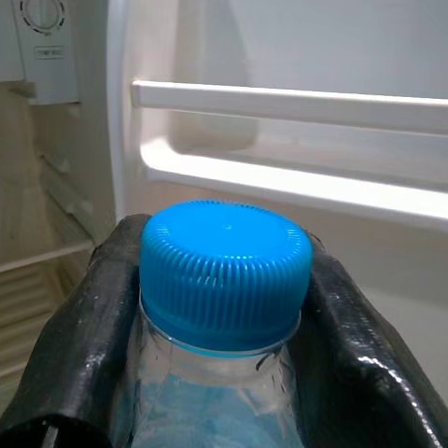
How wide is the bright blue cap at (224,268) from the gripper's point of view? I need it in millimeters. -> It's about 29 mm across.
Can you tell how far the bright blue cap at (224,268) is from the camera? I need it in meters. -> Its depth is about 0.057 m.
